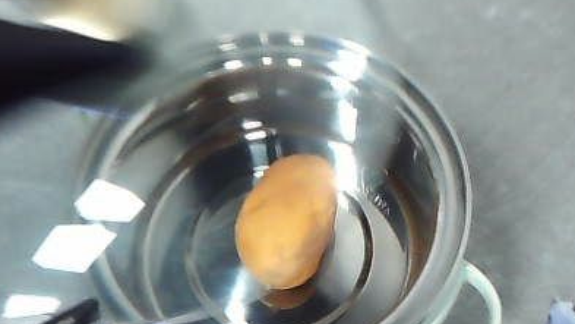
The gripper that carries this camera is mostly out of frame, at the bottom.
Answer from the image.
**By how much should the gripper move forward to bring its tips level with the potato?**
0.268 m

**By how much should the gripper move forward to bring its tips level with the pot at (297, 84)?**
0.328 m

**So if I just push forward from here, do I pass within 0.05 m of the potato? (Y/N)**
N

